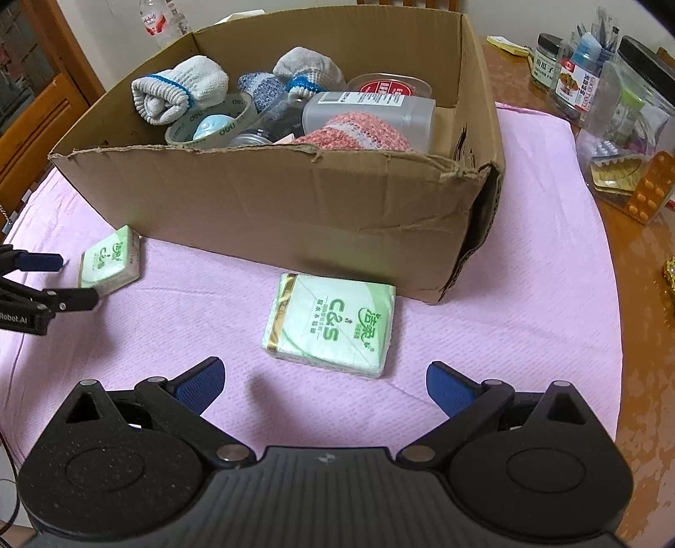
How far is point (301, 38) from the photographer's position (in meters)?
0.217

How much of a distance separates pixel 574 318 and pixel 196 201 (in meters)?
0.232

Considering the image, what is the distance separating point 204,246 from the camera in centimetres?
19.9

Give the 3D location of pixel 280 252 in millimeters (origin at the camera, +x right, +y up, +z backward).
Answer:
(-31, 22, -171)

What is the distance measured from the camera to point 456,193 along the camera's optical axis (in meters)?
0.092

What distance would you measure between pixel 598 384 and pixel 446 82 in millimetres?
259

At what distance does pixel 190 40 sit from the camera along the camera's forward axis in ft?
0.747

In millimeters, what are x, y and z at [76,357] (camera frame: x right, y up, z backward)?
(-218, -54, -192)

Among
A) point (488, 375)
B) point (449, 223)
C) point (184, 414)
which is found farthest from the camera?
point (488, 375)

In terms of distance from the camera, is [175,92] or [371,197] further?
[175,92]

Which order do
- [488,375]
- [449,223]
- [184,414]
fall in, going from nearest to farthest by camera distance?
[184,414] → [449,223] → [488,375]

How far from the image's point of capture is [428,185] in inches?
3.67

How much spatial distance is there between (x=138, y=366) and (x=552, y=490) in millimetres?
223

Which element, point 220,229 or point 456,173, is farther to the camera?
point 220,229

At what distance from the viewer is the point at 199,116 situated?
0.217 meters

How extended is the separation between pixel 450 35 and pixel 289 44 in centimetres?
14.7

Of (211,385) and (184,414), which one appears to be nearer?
(184,414)

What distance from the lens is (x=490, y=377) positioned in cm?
15.1

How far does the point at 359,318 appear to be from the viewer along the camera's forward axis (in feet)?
0.507

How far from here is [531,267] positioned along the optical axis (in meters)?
0.177

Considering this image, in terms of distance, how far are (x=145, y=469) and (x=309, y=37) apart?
1.037 ft

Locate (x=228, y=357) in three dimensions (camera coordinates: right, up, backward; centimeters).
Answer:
(-6.3, -3.8, -17.3)

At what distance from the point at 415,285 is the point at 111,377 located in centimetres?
21.2
